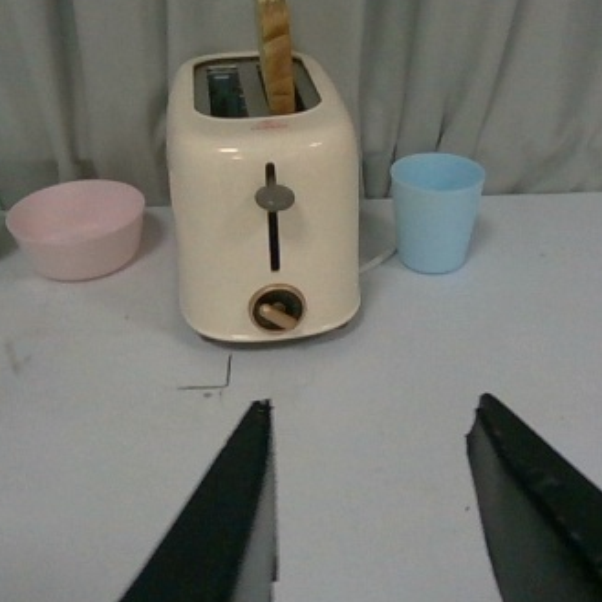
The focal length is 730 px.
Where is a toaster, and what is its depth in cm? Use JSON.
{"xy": [266, 185], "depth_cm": 46.2}
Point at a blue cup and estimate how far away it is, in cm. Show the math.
Location: (432, 222)
Opposite edges: (437, 152), (437, 273)
Apparent size = 273 - 152 = 121 px
Real size ~ 10.6 cm
Distance = focal length * real size / apparent size = 730 * 10.6 / 121 = 64.0 cm
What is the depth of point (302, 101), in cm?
53.0
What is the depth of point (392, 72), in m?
0.65
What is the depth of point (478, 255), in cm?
63.9
